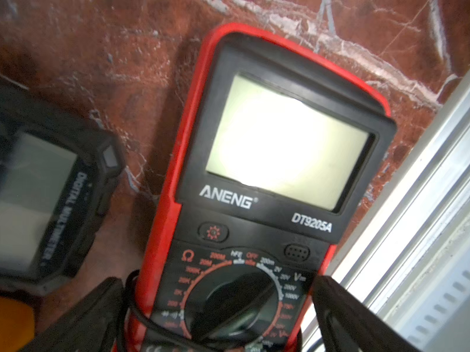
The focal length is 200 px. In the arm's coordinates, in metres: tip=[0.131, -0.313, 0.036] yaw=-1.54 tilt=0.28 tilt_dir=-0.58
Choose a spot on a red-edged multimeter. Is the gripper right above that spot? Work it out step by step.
Red-edged multimeter: pixel (286, 132)
Where the gripper would land: (217, 286)
Error right in the image ≈ 0.024 m
Error up in the image ≈ 0.068 m
Image right, in the arm's axes = (cos(yaw), sin(yaw)) = (cos(-1.54), sin(-1.54)) = (0.031, -1.000)
Image up, in the arm's axes = (-sin(yaw), cos(yaw)) = (1.000, 0.031)
Move = error right × image right + error up × image up = 0.024 × (0.031, -1.000) + 0.068 × (1.000, 0.031) = (0.069, -0.022) m
Goal = tip + move = (0.131, -0.313) + (0.069, -0.022) = (0.200, -0.335) m
Distance to move = √(0.069² + (-0.022)²) = 0.072 m
Lined up (within 0.02 m)? 0.072 ≥ 0.02, so no
